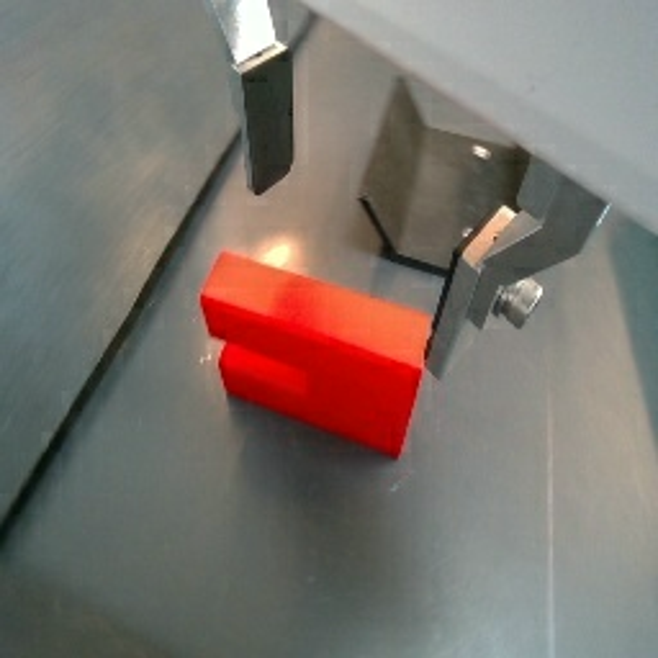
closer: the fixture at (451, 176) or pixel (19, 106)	pixel (19, 106)
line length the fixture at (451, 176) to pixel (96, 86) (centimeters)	25
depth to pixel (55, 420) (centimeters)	21
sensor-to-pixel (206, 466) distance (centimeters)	21
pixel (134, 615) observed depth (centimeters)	18
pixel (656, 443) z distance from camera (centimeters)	21
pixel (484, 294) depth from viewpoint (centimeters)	11
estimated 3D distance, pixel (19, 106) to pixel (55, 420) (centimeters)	13
